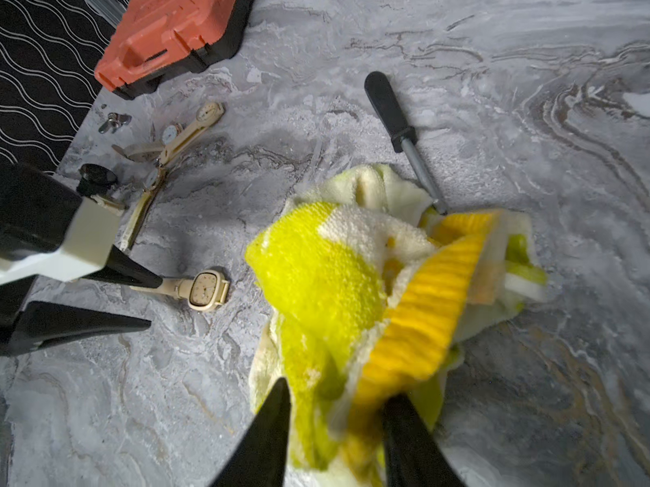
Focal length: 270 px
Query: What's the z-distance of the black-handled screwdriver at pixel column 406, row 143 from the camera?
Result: 20.0 cm or so.
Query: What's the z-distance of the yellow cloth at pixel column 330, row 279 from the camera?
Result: 11.5 cm or so.
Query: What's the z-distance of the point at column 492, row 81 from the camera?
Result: 19.8 cm or so.
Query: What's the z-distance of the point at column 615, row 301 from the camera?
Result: 13.1 cm or so.
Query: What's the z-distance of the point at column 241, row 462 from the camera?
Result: 6.3 cm or so.
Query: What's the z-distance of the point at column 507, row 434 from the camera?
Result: 13.4 cm or so.
